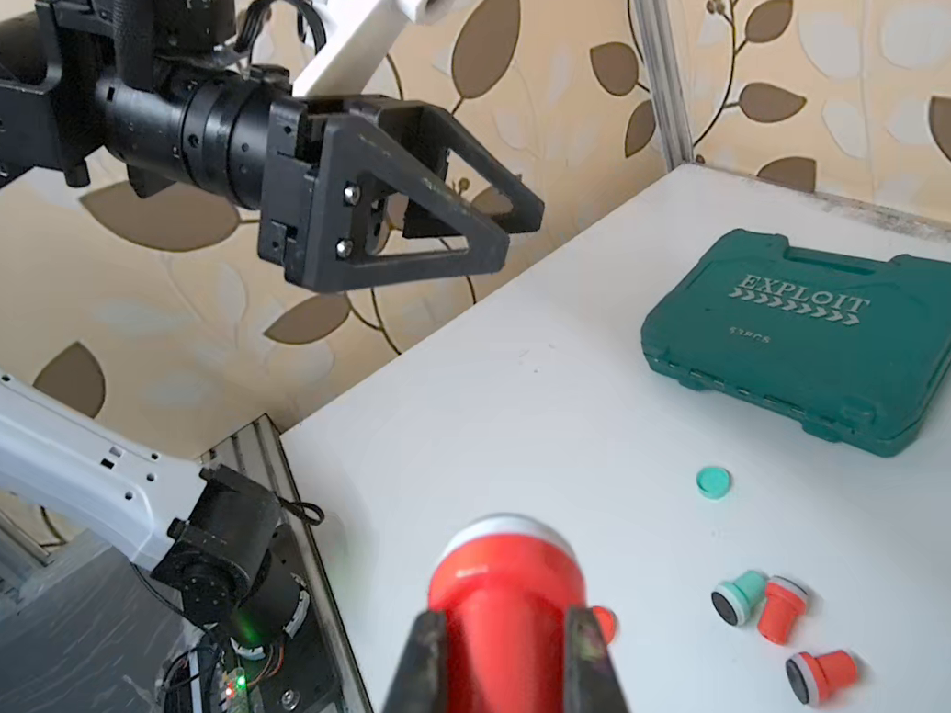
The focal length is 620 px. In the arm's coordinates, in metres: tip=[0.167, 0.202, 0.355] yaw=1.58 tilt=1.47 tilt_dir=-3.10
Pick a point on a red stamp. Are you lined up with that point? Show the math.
Red stamp: pixel (502, 601)
Going straight down, the gripper lands: below the picture
Error right in the picture ~ 0.001 m
Error up in the picture ~ 0.004 m
Picture right, in the arm's axes = (cos(yaw), sin(yaw)) = (cos(1.58), sin(1.58)) = (-0.009, 1.000)
Picture up, in the arm's axes = (-sin(yaw), cos(yaw)) = (-1.000, -0.009)
Move = error right * picture right + error up * picture up = 0.001 * (-0.009, 1.000) + 0.004 * (-1.000, -0.009) = (-0.004, 0.001) m
New position = tip + move = (0.167, 0.202) + (-0.004, 0.001) = (0.163, 0.203) m
Distance to move = sqrt((-0.004)**2 + 0.001**2) = 0.004 m
Lined up (within 0.02 m)? 0.004 < 0.02, so yes
